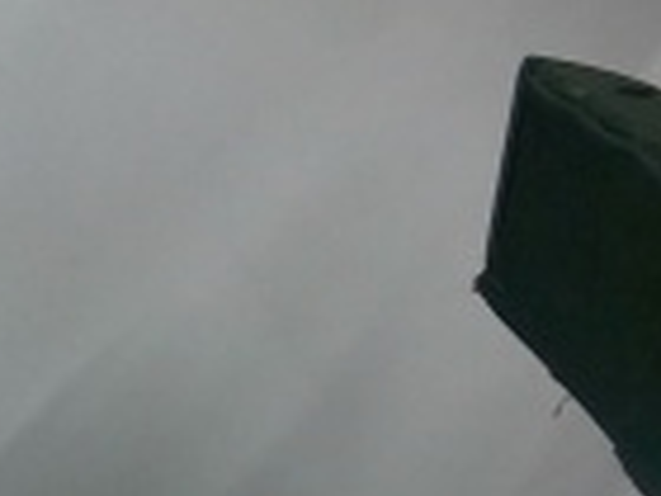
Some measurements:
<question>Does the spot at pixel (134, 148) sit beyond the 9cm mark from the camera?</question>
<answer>yes</answer>
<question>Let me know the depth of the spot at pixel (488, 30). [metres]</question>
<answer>Its depth is about 0.194m.</answer>
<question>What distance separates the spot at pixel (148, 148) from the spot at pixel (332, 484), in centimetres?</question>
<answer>Estimated: 5.8cm.</answer>
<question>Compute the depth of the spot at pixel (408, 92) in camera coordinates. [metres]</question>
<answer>Estimated at 0.181m.</answer>
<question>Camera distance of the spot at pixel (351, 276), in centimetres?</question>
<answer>Roughly 15.9cm.</answer>
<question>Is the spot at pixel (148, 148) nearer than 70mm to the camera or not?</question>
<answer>no</answer>
